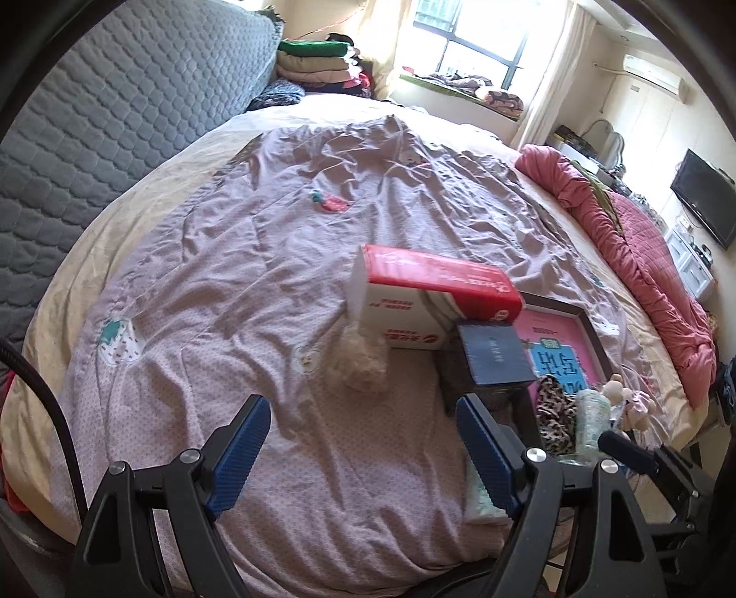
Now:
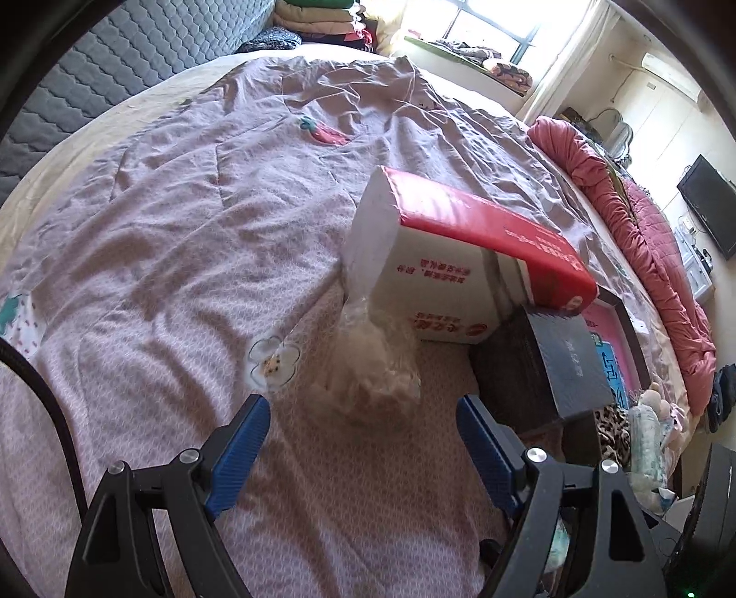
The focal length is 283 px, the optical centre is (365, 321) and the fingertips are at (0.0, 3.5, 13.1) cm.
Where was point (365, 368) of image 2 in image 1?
[354, 357]
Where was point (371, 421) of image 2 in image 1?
[361, 389]
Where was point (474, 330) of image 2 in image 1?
[429, 339]
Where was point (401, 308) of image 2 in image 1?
[377, 327]
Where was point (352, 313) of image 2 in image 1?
[348, 330]
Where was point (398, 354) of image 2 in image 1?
[374, 351]
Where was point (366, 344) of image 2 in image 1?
[355, 345]
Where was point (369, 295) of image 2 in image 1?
[358, 320]
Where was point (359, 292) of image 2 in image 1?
[353, 319]
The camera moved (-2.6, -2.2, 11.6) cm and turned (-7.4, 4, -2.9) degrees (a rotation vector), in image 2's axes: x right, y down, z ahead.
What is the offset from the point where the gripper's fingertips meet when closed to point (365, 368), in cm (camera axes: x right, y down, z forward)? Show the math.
Match in image 1: (354, 357)
Lens distortion: small
With the camera's turn undone = (354, 357) rotated by (7.4, -4, 2.9) degrees = (333, 319)
Parallax in y = 319 - 368 = -49 px
Pixels from centre = 319 - 321 = -2 px
Depth = (focal length × move down - pixels from centre × move ahead) / parallax = (283 × (-2.2) - (-2) × 11.6) / (-49) = (-622.6 - (-23.2)) / (-49) = -599.4 / (-49) = 12.2 cm
Right of the camera = (x - centre x) × depth / focal length = (365 - 365) × 12.2 / 283 = 0.0 cm
Down from the camera = (y - centre y) × depth / focal length = (368 - 321) × 12.2 / 283 = 2.0 cm
From the fingertips = (right, down, depth) - fingertips = (0.0, 2.0, 12.2) - (0.0, 3.5, 13.1) = (0.0, -1.5, -0.9) cm
Would closing now pinch that exact spot? maybe
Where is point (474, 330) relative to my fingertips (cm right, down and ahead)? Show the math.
Match in image 1: (429, 339)
Lens distortion: small
With the camera's turn undone = (429, 339) rotated by (7.4, -4, 2.9) degrees = (408, 305)
Parallax in x = 408 - 474 = -66 px
Pixels from centre = 408 - 365 = 43 px
Depth = (focal length × move right - pixels from centre × move ahead) / parallax = (283 × (-2.6) - 43 × 11.6) / (-66) = (-735.8 - 498.8) / (-66) = -1234.6 / (-66) = 18.7 cm
Right of the camera ≈ 7.7 cm
Down from the camera ≈ 0.6 cm
From the fingertips = (right, down, depth) - fingertips = (7.7, 0.6, 18.7) - (0.0, 3.5, 13.1) = (7.7, -2.9, 5.6) cm
Would closing now pinch that exact spot? no
